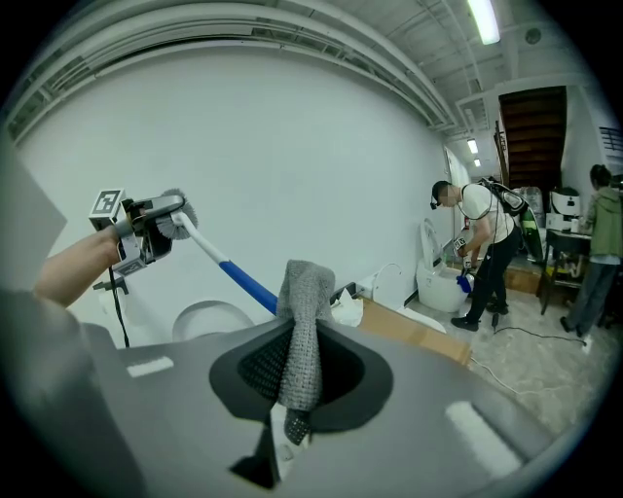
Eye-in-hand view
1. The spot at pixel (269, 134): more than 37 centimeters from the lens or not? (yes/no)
Yes
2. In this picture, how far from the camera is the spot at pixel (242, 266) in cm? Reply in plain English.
In camera coordinates, the spot at pixel (242, 266) has a depth of 67.8 centimeters.
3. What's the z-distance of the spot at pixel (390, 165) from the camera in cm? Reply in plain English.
The spot at pixel (390, 165) lies at roughly 116.7 centimeters from the camera.
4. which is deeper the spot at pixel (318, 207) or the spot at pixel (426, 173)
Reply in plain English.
For the spot at pixel (318, 207) versus the spot at pixel (426, 173), the deeper object is the spot at pixel (426, 173).
